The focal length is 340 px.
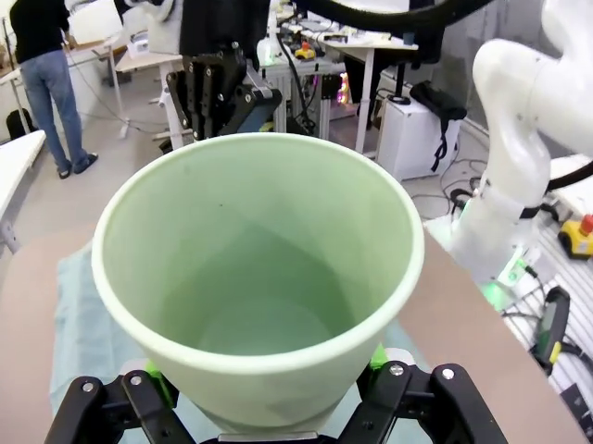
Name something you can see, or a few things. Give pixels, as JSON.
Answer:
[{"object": "tumbler", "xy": [256, 278]}]

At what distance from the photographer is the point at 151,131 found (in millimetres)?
2751

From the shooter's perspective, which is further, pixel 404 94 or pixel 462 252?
pixel 404 94

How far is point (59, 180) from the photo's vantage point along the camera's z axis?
7.290ft

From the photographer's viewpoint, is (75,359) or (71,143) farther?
(71,143)

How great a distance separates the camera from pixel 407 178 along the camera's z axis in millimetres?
2127

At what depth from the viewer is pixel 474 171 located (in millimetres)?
2263

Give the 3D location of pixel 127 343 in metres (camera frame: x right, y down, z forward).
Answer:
(-0.161, 0.114, 0.296)

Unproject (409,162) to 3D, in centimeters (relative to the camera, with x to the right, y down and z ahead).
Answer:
(75.7, -42.4, 201.3)

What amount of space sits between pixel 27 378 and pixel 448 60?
12.739ft

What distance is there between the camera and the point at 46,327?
1.012 feet

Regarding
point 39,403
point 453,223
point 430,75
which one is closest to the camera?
point 39,403

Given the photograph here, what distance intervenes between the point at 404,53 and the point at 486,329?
221.1cm

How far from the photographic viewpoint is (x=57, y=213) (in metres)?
1.93

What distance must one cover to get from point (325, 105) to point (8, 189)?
1.67 meters

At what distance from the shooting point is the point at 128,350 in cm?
29.0

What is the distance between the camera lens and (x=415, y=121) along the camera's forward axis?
5.950ft

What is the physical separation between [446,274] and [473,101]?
3276 mm
